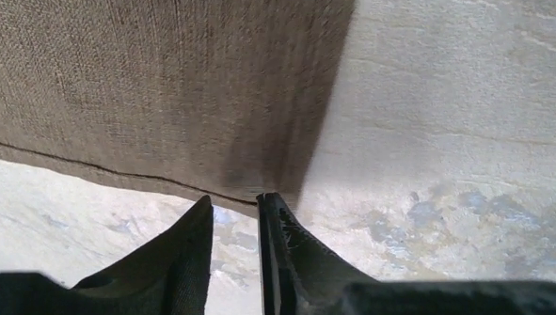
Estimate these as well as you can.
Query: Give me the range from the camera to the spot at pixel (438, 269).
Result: roughly 18.7 cm
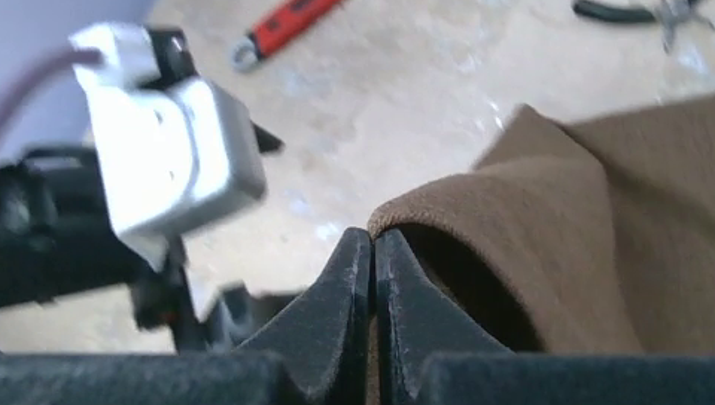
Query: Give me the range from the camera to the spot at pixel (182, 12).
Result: roughly 67.4 cm
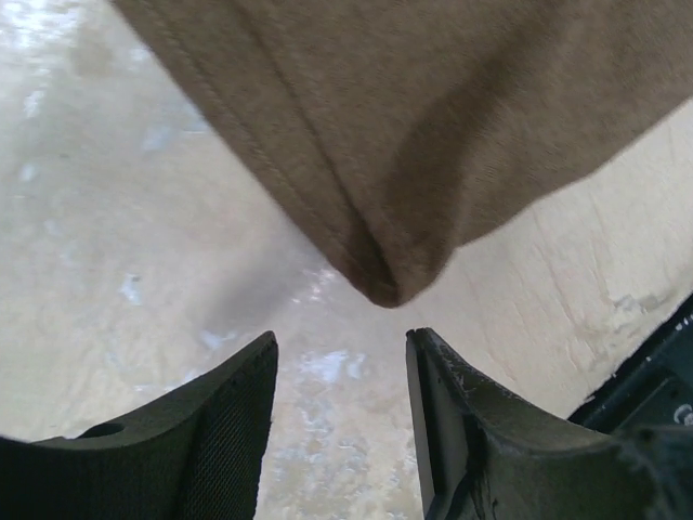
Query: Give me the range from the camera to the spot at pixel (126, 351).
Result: roughly 19.1 cm
